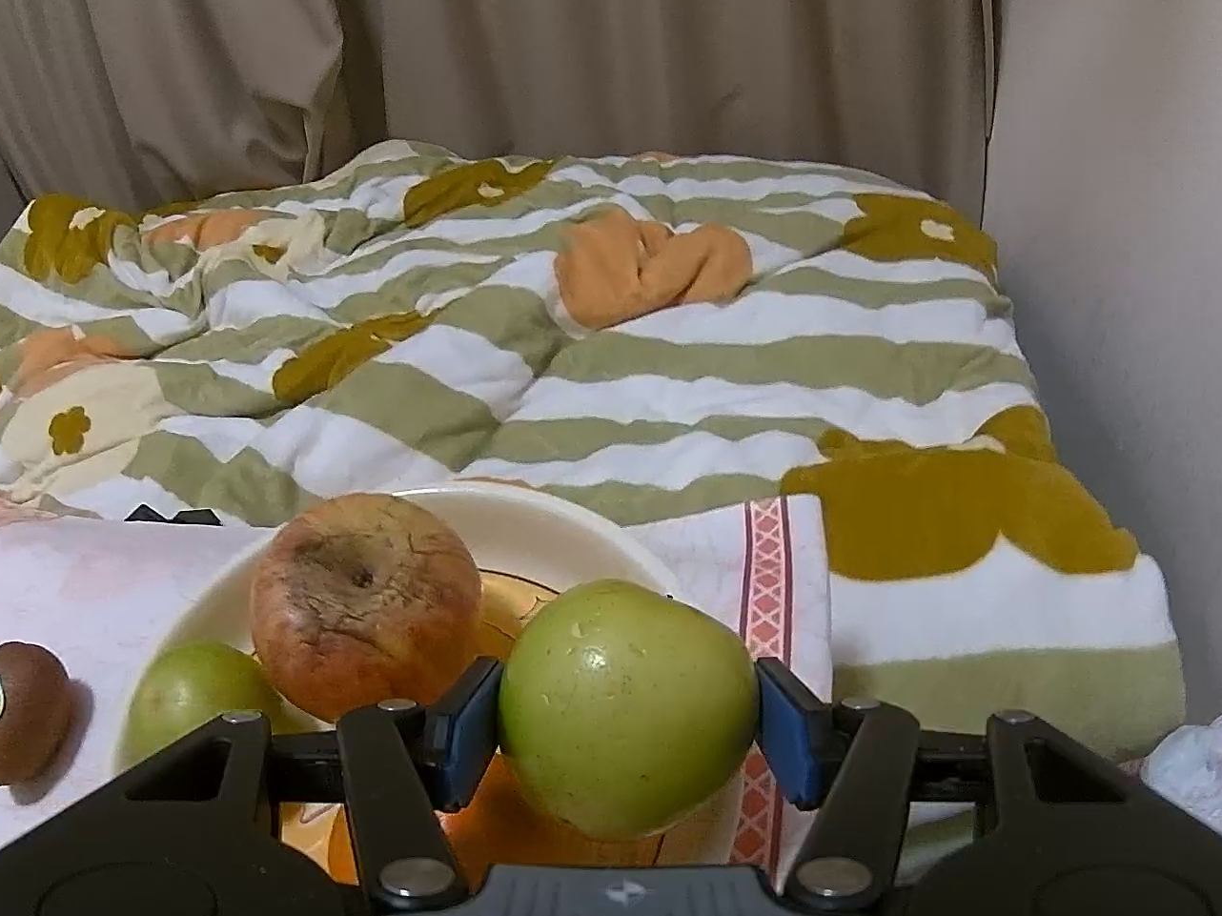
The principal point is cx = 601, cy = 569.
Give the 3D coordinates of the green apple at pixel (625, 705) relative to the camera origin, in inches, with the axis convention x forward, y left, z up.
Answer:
(4.4, 0.0, -1.3)
